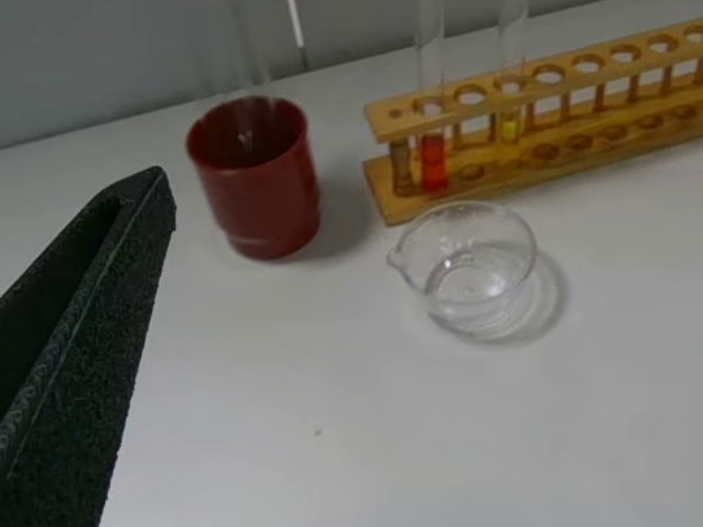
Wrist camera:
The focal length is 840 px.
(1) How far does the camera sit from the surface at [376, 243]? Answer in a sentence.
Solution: The surface at [376, 243] lies at roughly 23.2 inches from the camera.
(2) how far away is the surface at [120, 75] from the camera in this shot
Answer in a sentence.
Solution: Measured from the camera, the surface at [120, 75] is 28.8 inches away.
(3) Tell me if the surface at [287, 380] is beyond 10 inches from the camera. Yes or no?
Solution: yes
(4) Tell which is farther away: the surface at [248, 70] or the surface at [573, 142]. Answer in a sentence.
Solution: Of the two, the surface at [248, 70] and the surface at [573, 142], the farther is the surface at [248, 70].
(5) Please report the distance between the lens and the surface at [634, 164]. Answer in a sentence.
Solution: The camera sees the surface at [634, 164] at a depth of 23.6 inches.
